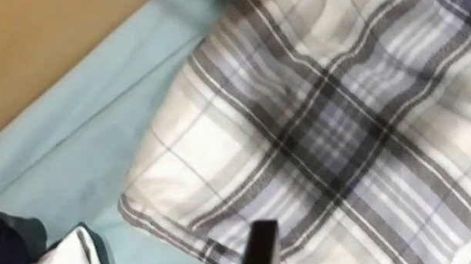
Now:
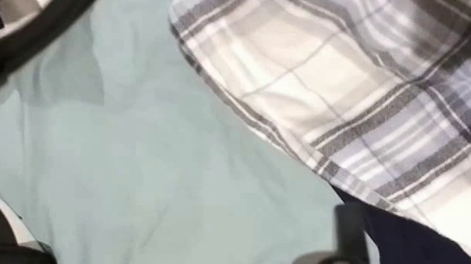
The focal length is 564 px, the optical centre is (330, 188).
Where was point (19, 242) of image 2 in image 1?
out of view
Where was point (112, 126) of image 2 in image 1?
out of view
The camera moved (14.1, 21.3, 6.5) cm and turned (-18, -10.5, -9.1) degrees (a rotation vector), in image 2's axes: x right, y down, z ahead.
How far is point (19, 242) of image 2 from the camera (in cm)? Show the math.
Same point in image 1: out of view, so can't triangulate
Depth by eye ≈ 57.6 cm
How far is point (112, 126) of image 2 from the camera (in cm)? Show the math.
Same point in image 1: out of view, so can't triangulate
Depth by eye ≈ 48.7 cm
